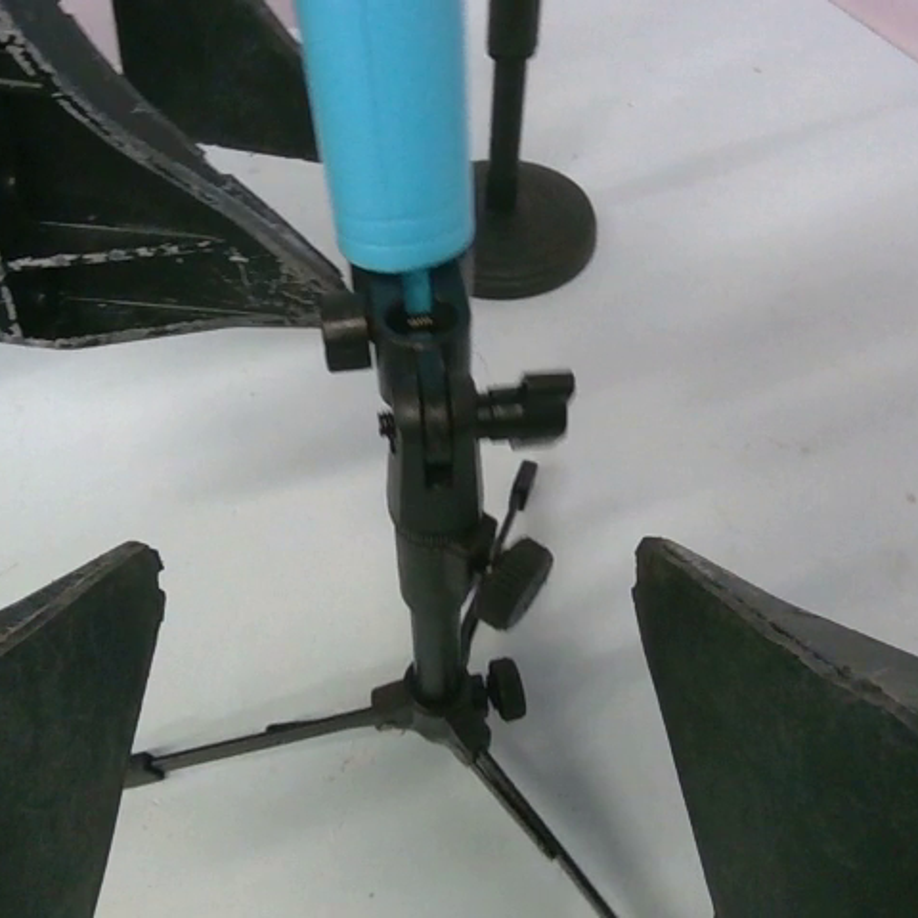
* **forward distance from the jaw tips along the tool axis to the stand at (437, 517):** 1.8 centimetres.
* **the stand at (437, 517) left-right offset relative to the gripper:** 0.8 centimetres to the right.
